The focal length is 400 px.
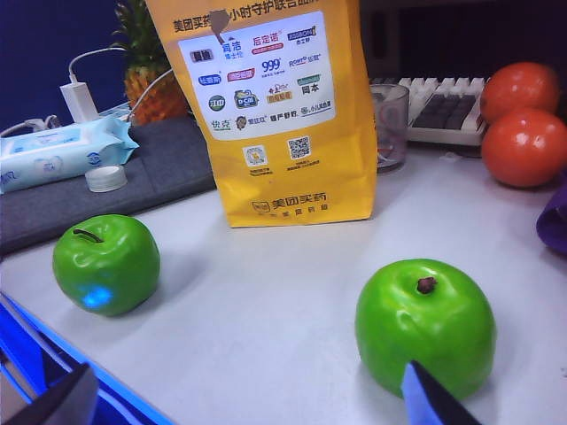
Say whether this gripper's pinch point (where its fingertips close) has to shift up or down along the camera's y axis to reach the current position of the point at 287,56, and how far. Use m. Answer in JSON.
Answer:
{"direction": "up", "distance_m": 0.158}

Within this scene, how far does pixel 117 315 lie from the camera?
342 mm

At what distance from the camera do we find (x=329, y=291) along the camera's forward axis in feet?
1.08

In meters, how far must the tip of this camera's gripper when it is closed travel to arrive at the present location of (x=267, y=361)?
0.20

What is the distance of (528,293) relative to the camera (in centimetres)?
29.7

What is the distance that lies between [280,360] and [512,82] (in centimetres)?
36.9

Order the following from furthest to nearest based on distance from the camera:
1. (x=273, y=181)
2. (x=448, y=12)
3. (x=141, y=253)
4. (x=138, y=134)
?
(x=138, y=134)
(x=448, y=12)
(x=273, y=181)
(x=141, y=253)

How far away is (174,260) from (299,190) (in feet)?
0.46

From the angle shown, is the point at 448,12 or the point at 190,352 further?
the point at 448,12

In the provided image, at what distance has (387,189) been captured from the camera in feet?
1.49

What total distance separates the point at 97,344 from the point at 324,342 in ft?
0.58

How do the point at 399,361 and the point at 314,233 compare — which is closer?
the point at 399,361

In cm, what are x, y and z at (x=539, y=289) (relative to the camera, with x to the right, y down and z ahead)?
(18.5, 5.8, 29.9)

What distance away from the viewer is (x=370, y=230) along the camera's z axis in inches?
15.50

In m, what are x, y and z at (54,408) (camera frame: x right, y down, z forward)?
(-0.046, 0.039, 0.079)

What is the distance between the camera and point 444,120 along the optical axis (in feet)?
1.61

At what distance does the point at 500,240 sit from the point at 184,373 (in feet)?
0.92

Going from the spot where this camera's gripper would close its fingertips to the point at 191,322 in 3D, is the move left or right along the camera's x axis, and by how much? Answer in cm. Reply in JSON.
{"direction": "left", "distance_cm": 6.8}

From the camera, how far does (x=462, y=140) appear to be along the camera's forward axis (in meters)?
0.47

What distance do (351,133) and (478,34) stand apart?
1.049ft

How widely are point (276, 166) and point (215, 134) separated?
62mm

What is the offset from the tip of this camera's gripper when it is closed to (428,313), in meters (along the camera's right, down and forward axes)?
(0.082, 0.017, 0.117)

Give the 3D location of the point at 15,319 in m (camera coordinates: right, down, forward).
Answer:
(-0.259, 0.102, 0.383)

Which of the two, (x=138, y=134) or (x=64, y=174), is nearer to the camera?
(x=64, y=174)

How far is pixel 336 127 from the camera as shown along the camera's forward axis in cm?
35.2

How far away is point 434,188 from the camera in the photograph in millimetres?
443

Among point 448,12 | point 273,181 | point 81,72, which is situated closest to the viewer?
point 273,181
